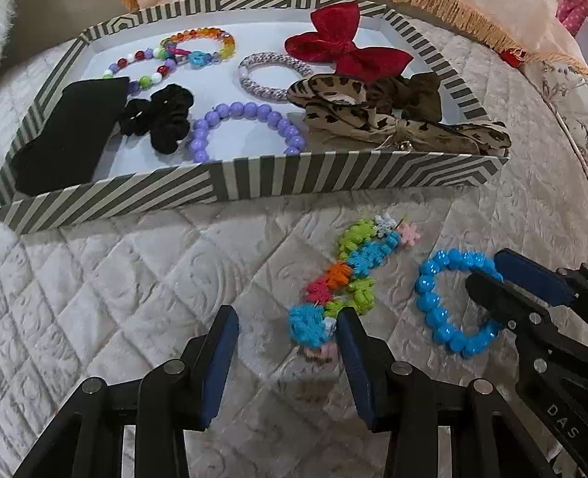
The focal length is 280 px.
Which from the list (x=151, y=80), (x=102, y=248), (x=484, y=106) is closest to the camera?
(x=102, y=248)

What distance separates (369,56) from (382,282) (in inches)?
6.57

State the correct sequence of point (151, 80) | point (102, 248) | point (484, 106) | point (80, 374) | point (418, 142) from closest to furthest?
point (80, 374) → point (102, 248) → point (418, 142) → point (151, 80) → point (484, 106)

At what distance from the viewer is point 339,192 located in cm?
15.4

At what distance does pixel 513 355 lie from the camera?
0.121 metres

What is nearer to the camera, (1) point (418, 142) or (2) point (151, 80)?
(1) point (418, 142)

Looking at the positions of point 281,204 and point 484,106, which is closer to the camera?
point 281,204

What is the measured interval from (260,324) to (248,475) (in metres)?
0.071

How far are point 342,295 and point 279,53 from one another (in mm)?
186

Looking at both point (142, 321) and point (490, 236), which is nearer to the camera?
point (142, 321)

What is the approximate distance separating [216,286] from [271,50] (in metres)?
0.201

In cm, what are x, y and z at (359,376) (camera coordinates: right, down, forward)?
(2.1, 4.3, 8.1)

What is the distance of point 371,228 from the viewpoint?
13.9cm

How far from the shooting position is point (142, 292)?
121mm

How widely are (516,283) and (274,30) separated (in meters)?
0.289

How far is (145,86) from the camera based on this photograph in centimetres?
17.4

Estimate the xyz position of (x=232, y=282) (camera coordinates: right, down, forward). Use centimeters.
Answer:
(-2.8, 2.0, 12.9)

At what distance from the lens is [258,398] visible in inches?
4.20

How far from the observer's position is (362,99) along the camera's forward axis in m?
0.142

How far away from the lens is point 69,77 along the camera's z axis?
165 mm

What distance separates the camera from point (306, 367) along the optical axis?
11.4cm

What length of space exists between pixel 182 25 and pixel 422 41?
9.13 inches

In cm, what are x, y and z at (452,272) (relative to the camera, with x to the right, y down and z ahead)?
(8.8, 1.8, 13.9)
